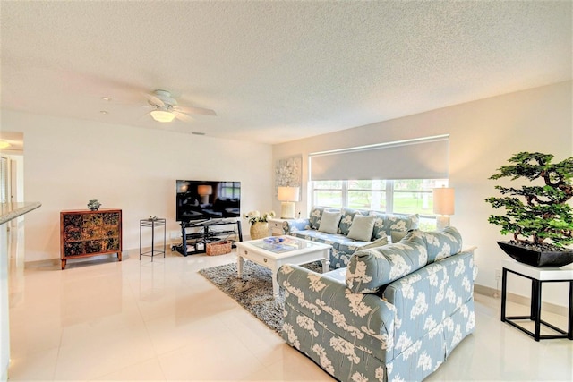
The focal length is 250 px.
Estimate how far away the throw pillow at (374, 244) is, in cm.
214.3
